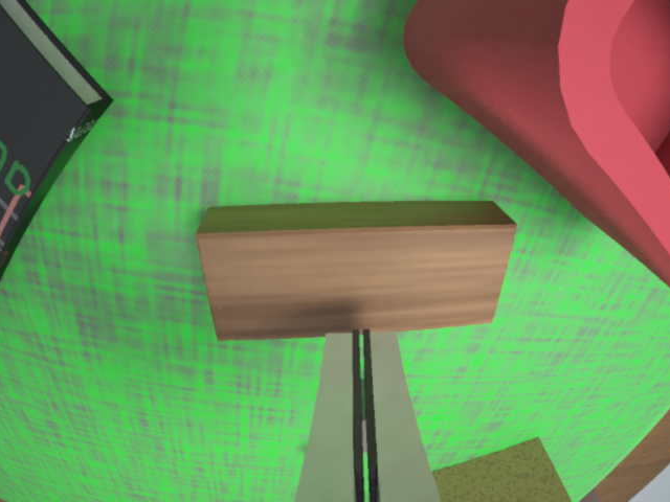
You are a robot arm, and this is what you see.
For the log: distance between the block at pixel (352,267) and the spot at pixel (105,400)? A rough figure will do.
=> roughly 142 mm
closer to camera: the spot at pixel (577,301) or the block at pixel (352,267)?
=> the block at pixel (352,267)
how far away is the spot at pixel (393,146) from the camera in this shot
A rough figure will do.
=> roughly 115 mm
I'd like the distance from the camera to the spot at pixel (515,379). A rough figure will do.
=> roughly 176 mm
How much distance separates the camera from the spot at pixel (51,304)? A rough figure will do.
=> roughly 133 mm
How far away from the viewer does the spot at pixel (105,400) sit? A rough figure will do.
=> roughly 161 mm
